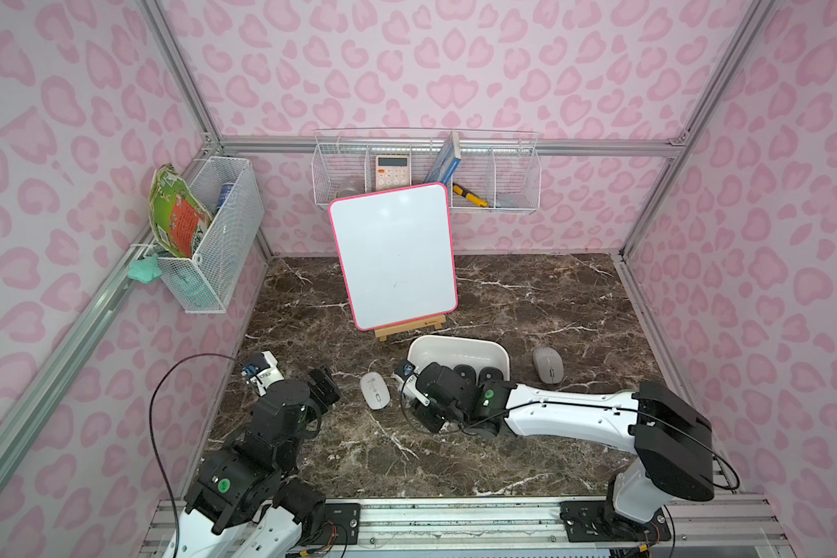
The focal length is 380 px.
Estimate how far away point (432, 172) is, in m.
0.978
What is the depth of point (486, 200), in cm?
101.7
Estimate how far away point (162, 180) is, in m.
0.712
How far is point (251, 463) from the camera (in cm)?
47.5
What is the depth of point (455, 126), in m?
0.955
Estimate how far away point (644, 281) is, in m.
1.191
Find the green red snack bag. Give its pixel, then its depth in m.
(178, 217), 0.756 m
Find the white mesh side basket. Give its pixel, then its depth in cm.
(207, 282), 74.7 cm
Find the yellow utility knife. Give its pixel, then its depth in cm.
(472, 197), 99.4 cm
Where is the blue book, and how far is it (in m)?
(446, 163), 0.892 m
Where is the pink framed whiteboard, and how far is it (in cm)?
(392, 273), 95.3 cm
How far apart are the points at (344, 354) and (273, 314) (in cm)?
26.1
